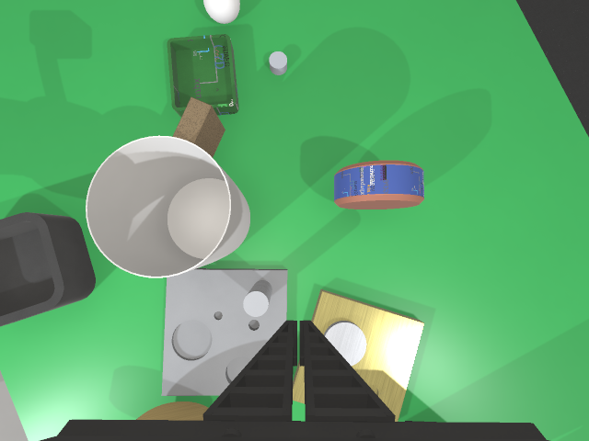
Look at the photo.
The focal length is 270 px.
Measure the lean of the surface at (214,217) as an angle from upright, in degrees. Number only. 90
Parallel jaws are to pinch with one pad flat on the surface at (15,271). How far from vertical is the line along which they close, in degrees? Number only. 0
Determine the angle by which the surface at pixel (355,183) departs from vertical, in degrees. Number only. 46
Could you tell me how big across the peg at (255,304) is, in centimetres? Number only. 2.2
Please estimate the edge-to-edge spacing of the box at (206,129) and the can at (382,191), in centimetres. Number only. 13.4
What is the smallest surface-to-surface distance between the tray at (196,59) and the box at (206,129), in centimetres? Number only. 0.8
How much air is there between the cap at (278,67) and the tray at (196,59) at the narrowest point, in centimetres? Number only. 4.1
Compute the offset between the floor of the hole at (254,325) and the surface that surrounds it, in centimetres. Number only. 0.7
